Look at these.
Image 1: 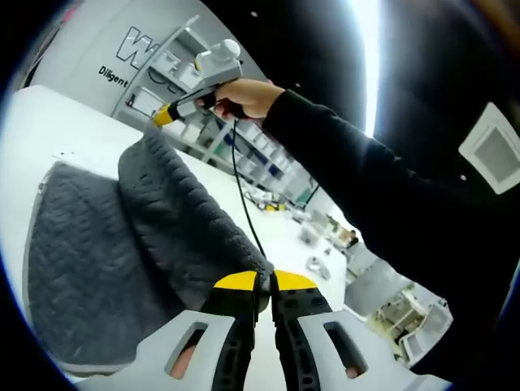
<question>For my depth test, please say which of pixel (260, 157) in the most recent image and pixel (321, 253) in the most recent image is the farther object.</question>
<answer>pixel (260, 157) in the most recent image</answer>
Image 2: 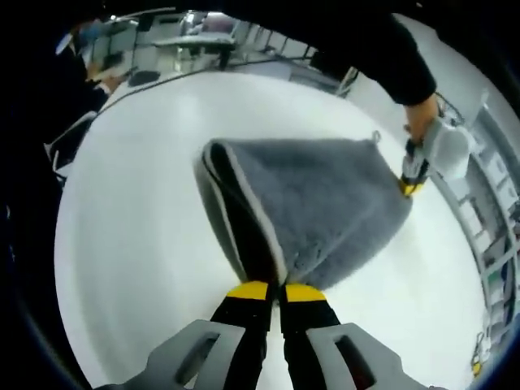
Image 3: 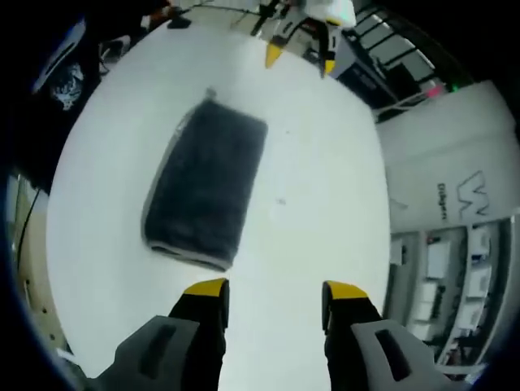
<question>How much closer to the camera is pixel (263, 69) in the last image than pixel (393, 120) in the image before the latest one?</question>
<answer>1.46 metres</answer>
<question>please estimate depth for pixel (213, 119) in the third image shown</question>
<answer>0.33 metres</answer>
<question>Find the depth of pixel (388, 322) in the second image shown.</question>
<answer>0.12 metres</answer>
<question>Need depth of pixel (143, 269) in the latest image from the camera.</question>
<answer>0.25 metres</answer>
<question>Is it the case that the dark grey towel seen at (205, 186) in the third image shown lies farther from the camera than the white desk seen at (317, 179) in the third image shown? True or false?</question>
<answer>false</answer>
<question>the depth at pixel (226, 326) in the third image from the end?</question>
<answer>0.05 metres</answer>
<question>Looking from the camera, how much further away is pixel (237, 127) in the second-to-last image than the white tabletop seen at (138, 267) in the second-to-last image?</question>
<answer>0.15 metres</answer>
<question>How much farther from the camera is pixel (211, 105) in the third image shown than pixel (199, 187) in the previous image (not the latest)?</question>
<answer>0.17 metres</answer>
